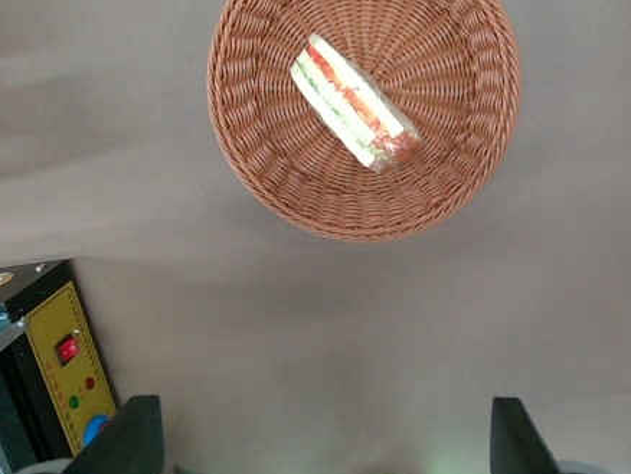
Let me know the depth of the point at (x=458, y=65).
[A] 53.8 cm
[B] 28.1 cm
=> [A] 53.8 cm
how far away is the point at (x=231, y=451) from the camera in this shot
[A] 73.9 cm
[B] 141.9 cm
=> [A] 73.9 cm
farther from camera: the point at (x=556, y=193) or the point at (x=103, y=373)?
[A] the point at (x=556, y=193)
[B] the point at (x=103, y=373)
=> [B] the point at (x=103, y=373)
